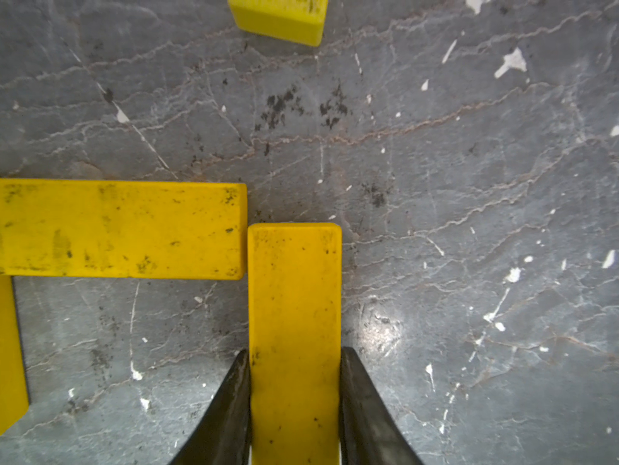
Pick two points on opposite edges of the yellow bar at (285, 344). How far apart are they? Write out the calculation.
Real size ≈ 2.9 cm
Edges: (249, 344), (340, 344)
Apparent size = 340 - 249 = 91 px
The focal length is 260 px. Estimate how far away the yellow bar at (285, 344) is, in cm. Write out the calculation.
Depth = focal length * real size / apparent size = 260 * 2.9 / 91 = 8.3 cm
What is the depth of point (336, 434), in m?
0.082
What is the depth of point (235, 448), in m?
0.071
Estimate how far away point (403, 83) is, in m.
0.090
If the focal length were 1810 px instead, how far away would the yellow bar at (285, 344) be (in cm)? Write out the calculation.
Depth = focal length * real size / apparent size = 1810 * 2.9 / 91 = 57.7 cm
